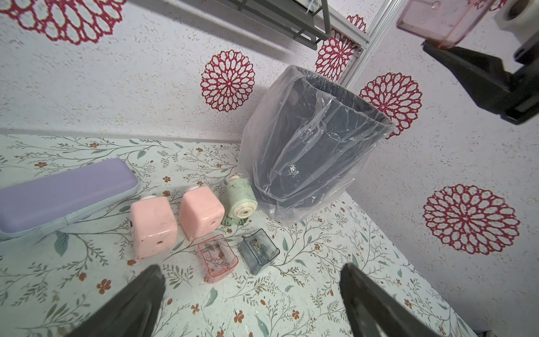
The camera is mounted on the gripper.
fingertips to the grey tray at 259,251 under 200 millimetres? Yes or no?
no

Is the pink tray at 217,257 positioned to the left or right of the gripper in this frame?
left

Along the viewing direction, how far away is the pink tray at 217,257?
341 millimetres

